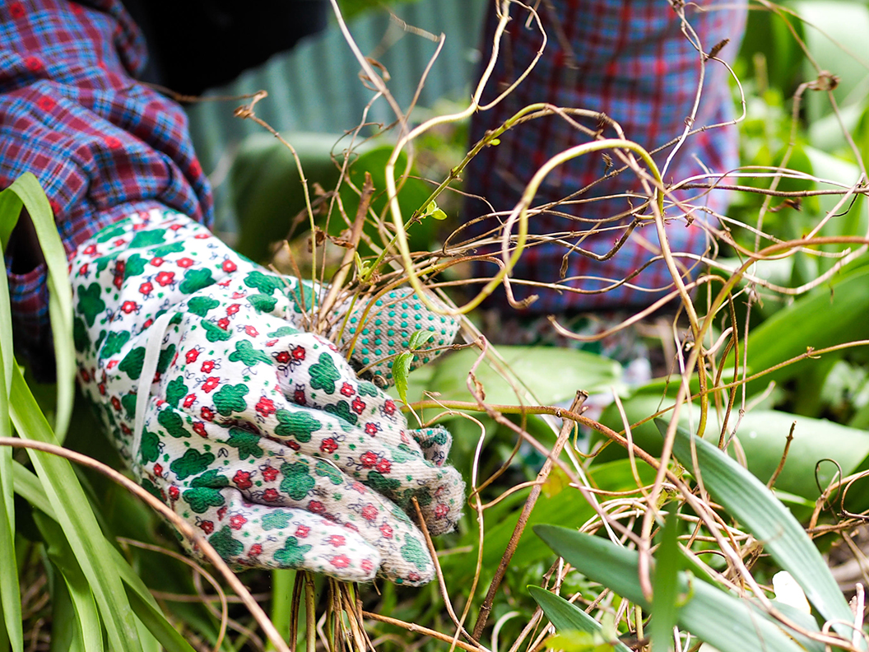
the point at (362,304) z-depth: 51.4cm
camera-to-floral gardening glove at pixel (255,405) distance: 45.2cm
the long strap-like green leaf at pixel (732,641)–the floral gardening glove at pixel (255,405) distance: 20.7cm
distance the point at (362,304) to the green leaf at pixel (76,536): 16.2cm
